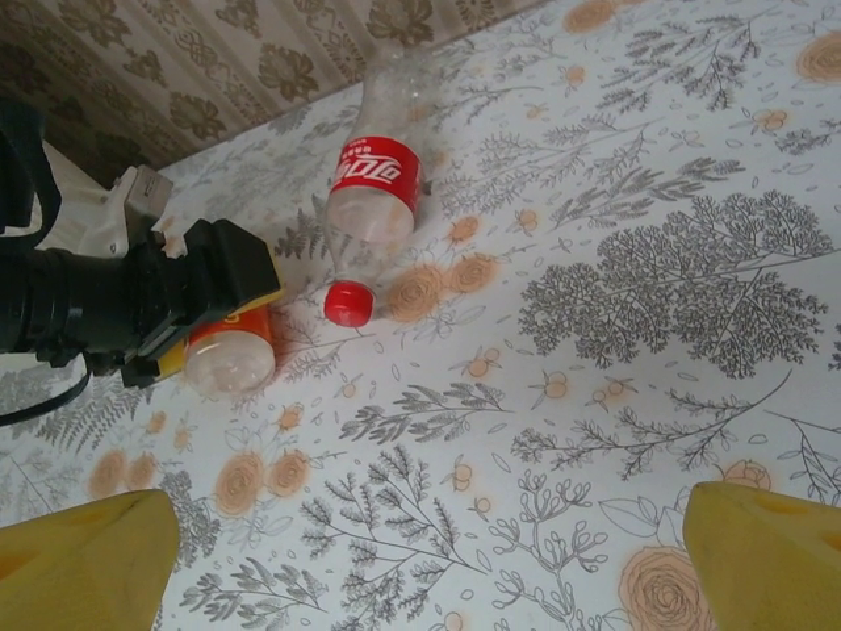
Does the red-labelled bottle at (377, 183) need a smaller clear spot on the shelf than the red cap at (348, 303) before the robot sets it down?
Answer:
No
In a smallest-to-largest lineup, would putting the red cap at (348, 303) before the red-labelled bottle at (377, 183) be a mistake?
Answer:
No
